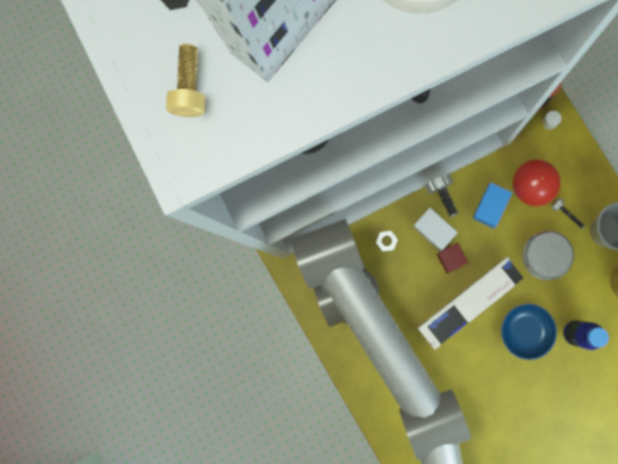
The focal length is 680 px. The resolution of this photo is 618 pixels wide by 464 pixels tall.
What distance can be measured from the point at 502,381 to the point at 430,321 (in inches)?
6.71

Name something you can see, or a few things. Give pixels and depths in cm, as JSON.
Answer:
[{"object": "block", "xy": [492, 205], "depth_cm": 115.4}, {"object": "bolt", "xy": [443, 192], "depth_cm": 116.6}]

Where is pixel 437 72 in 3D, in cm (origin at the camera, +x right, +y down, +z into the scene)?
(10.8, -13.5, 56.4)

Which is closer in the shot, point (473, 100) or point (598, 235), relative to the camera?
point (473, 100)

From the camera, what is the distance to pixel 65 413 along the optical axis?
2161 mm

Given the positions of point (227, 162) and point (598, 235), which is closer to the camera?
point (227, 162)

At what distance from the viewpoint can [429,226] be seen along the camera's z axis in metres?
1.156

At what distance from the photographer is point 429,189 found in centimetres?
116.7

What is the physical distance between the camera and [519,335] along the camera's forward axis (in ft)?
3.792

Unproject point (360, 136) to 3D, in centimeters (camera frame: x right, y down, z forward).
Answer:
(6.0, -11.0, 78.0)

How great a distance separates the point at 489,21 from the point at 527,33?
3.4cm

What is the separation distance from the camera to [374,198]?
47.02 inches

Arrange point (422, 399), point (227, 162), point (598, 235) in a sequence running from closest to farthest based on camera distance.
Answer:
point (227, 162)
point (422, 399)
point (598, 235)

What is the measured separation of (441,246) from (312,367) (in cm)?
104.0

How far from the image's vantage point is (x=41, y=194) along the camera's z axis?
2235 millimetres

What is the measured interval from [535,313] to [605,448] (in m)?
0.261

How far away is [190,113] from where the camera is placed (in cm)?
57.0

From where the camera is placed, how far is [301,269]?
0.938m
